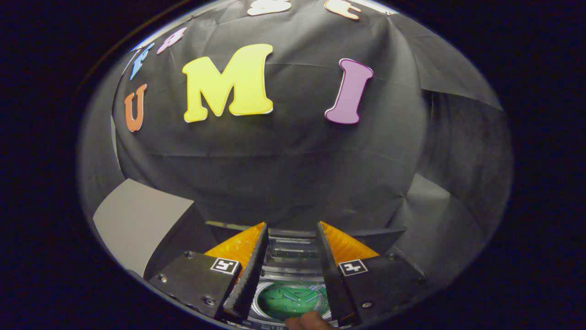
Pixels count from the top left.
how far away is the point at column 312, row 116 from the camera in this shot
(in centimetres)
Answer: The camera is 47.9 centimetres from the point at column 312, row 116.
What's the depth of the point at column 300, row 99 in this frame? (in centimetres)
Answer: Around 43.5 centimetres.
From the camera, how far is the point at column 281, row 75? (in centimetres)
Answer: The point at column 281, row 75 sits about 38.0 centimetres away.
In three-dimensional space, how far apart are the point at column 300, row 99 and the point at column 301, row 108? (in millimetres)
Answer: Roughly 39 millimetres in a straight line.
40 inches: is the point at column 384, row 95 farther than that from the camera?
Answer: no
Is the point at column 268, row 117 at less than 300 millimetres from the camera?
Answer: no
